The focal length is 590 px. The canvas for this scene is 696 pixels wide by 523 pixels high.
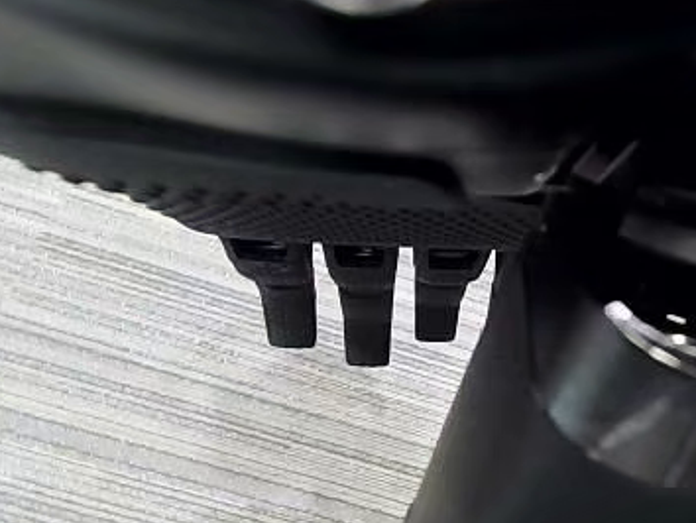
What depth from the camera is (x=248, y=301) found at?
684 millimetres

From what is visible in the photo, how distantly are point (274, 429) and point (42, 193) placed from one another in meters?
0.362

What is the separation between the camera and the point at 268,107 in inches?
2.59

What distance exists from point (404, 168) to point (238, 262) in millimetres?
61

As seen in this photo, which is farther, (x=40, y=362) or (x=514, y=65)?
(x=40, y=362)

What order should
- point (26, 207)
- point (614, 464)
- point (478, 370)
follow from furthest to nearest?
point (26, 207), point (478, 370), point (614, 464)

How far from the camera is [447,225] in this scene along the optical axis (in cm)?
8.4

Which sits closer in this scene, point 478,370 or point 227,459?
point 478,370

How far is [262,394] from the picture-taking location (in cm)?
64.2

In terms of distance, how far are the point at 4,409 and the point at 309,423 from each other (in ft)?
0.959

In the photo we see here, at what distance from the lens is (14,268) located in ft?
2.265

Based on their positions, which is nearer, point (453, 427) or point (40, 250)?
point (453, 427)

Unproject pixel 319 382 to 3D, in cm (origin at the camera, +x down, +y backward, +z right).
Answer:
(13.2, -64.9, -3.1)

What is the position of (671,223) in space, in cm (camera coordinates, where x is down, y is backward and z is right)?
(-0.5, -6.6, 3.7)

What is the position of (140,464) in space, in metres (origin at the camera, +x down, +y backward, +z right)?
(0.204, -0.611, -0.205)

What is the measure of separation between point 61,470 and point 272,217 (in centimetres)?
61.8

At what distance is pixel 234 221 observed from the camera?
0.093m

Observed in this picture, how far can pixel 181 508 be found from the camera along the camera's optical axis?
0.594 meters

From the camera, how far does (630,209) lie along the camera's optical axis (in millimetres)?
65

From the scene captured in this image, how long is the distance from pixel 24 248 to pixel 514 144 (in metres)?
0.726

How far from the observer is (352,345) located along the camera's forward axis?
0.646 ft

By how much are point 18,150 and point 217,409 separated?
23.28 inches

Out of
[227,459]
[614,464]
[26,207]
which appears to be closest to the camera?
[614,464]
